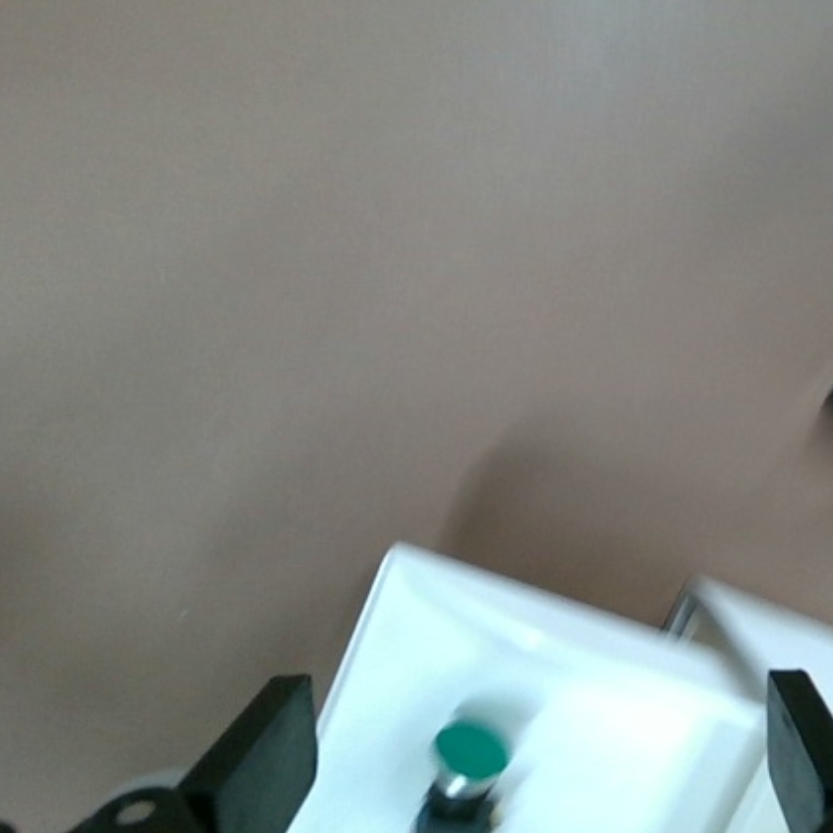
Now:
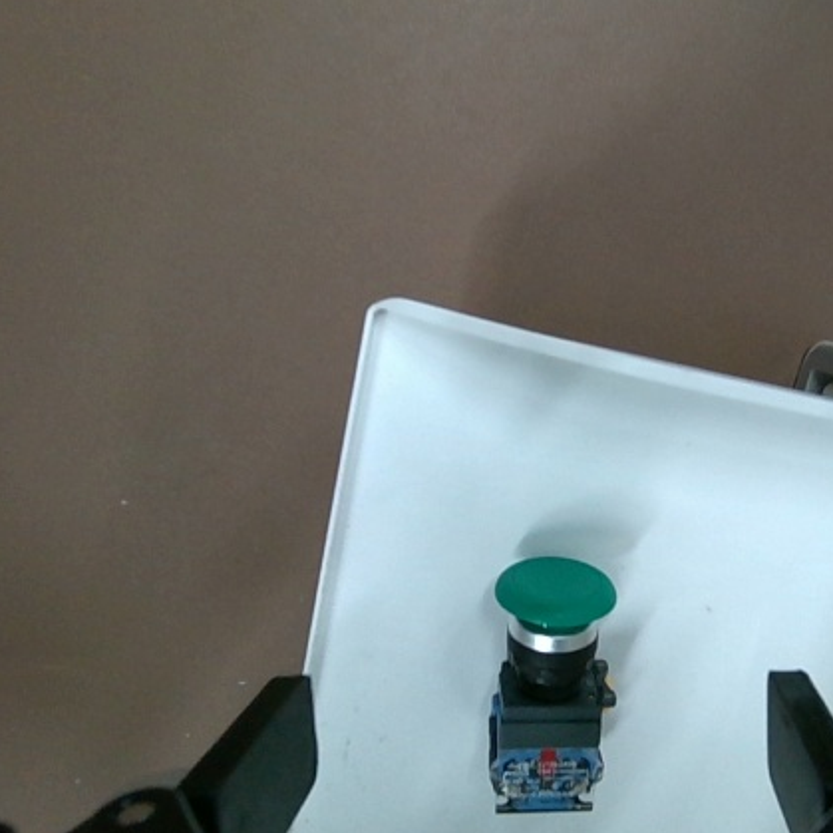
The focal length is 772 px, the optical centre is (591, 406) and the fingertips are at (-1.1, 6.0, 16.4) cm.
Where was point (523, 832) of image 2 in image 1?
out of view
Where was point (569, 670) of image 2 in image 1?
[470, 804]
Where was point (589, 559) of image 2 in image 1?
[495, 732]
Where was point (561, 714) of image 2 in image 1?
[462, 827]
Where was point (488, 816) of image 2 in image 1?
out of view
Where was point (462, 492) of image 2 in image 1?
[423, 671]
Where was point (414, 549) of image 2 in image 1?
[385, 703]
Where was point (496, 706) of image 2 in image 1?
[421, 815]
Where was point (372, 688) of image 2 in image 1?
[340, 792]
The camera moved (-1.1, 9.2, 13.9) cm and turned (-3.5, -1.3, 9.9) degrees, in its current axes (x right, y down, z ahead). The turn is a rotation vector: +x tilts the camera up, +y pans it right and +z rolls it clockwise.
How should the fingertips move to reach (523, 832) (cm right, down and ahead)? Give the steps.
In image 1: out of view, so can't triangulate
Depth by eye ≈ 28.3 cm
Right of the camera ≈ -2.5 cm
Down from the camera ≈ 15.8 cm
Offset = (right, down, depth) − fingertips = (-2.5, 15.8, 28.3) − (-1.1, 6.0, 16.4) = (-1.4, 9.8, 11.9) cm
Would closing now pinch that exact spot? no
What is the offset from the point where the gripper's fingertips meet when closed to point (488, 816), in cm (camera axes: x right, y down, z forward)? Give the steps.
In image 1: out of view, so can't triangulate
Depth by eye ≈ 27.9 cm
Right of the camera = (x − centre x) × depth / focal length = (488 − 591) × 27.9 / 772 = -3.7 cm
Down from the camera = (y − centre y) × depth / focal length = (816 − 406) × 27.9 / 772 = 14.8 cm
Offset = (right, down, depth) − fingertips = (-3.7, 14.8, 27.9) − (-1.1, 6.0, 16.4) = (-2.6, 8.8, 11.5) cm
Would closing now pinch that exact spot? no
